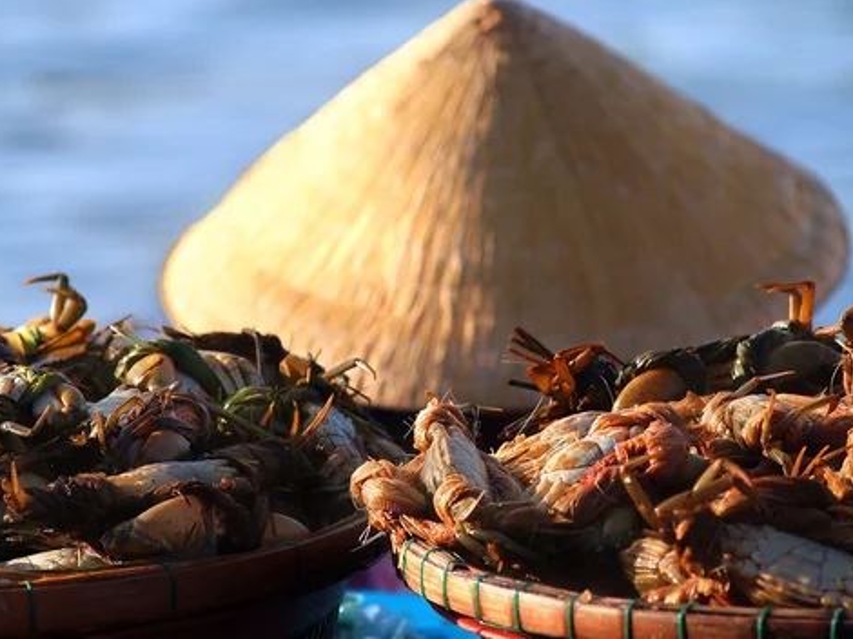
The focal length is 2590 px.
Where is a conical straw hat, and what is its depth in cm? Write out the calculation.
Location: (505, 213)
Opposite edges: (173, 251), (832, 196)
Span in pixels = √((832 − 173)² + (251 − 196)²) = 661 px
True span ≈ 40.5 cm
Depth = focal length × true span ÷ span in pixels = 2590 × 40.5 ÷ 661 = 158.7 cm
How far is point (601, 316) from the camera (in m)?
1.544
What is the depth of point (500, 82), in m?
1.594
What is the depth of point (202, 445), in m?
1.163
